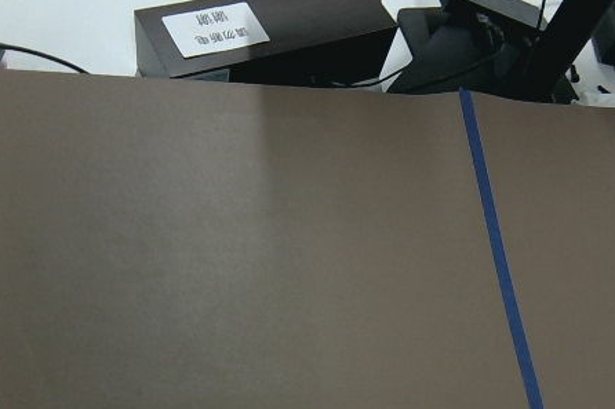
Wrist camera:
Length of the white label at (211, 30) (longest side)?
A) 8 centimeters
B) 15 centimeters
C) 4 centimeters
A)
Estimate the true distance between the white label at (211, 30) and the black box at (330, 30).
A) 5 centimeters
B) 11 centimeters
B)
